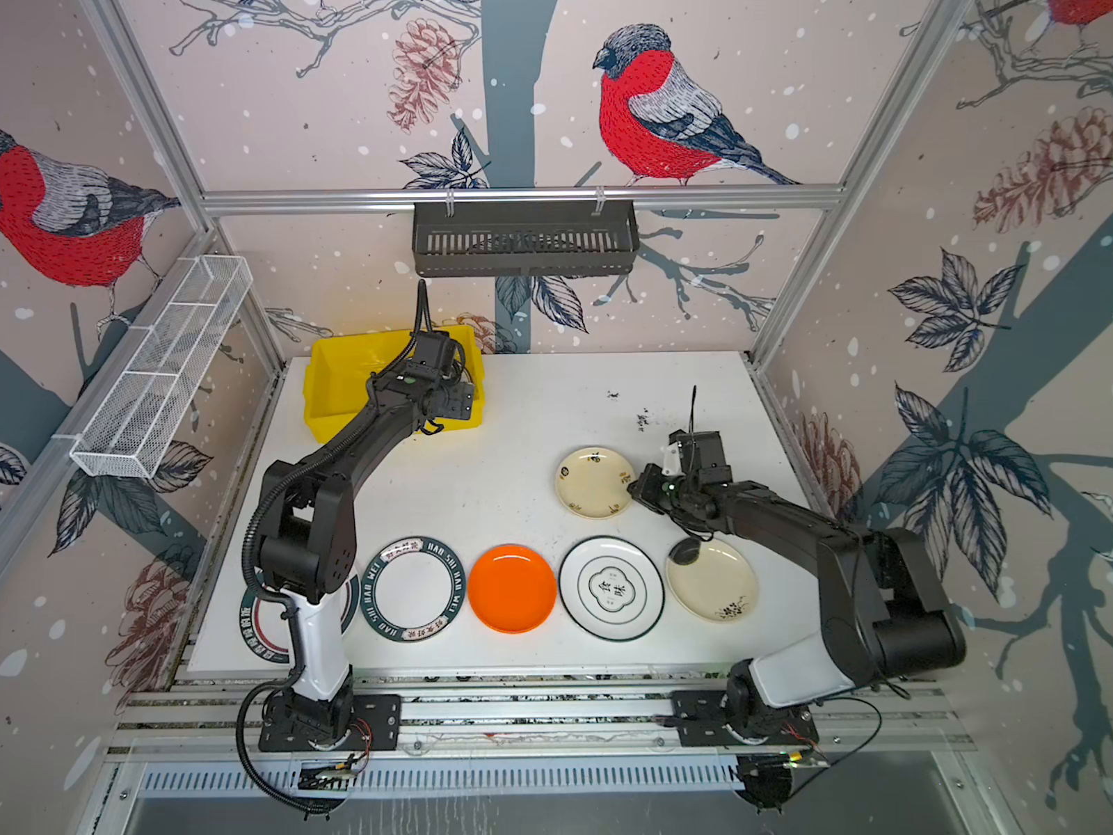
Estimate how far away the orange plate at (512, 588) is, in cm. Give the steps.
Endpoints: (481, 619), (543, 557)
Physical span ≈ 14.9 cm
Span in pixels = √((543 − 481)² + (619 − 557)²) = 88 px
Focal length ≈ 510 px
Distance from the camera = focal length × physical span ÷ span in pixels = 510 × 14.9 ÷ 88 = 86.4 cm
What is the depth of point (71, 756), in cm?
68.0
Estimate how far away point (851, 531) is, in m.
0.512
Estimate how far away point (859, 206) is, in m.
0.954
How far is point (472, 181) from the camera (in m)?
0.974
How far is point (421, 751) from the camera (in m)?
0.723
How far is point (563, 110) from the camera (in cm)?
88.4
